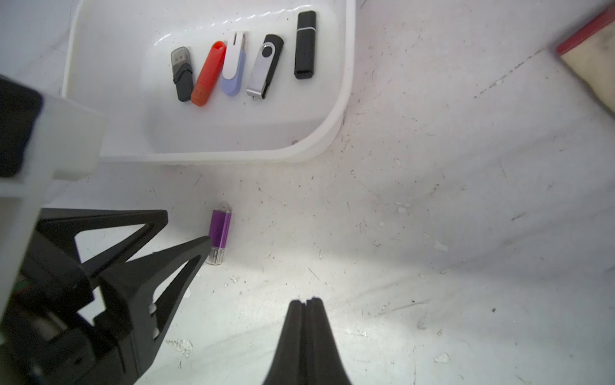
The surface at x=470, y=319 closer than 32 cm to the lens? Yep
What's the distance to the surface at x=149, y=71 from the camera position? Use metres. 0.251
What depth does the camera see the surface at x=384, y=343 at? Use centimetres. 16.5
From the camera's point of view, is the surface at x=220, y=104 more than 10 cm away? Yep
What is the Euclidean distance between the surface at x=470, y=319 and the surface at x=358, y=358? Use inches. 3.4
